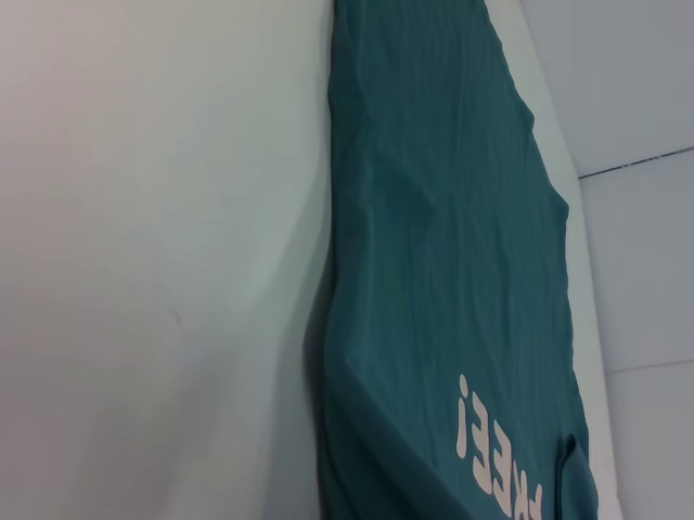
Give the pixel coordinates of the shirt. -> (455, 216)
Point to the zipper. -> I can't see the zipper here.
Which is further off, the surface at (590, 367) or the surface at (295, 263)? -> the surface at (590, 367)
